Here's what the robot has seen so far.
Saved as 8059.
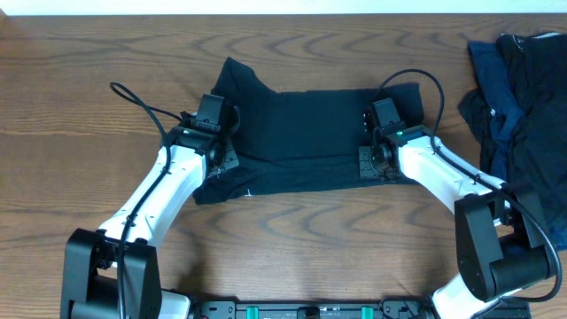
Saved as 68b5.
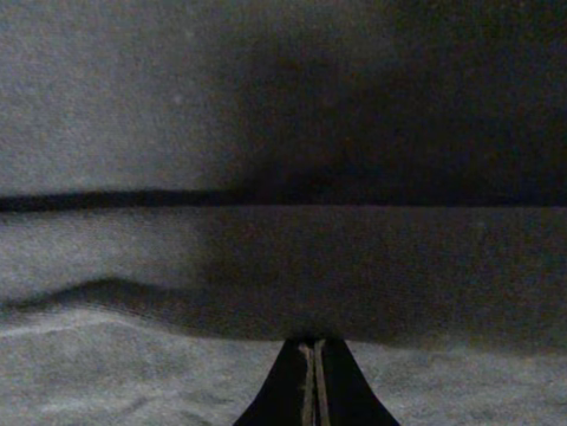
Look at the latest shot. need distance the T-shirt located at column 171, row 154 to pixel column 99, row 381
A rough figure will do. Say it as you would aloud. Seven centimetres.
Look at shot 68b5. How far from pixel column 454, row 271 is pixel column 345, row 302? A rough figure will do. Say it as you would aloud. Three centimetres.
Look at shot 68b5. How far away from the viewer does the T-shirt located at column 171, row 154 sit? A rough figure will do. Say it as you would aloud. Nine centimetres.
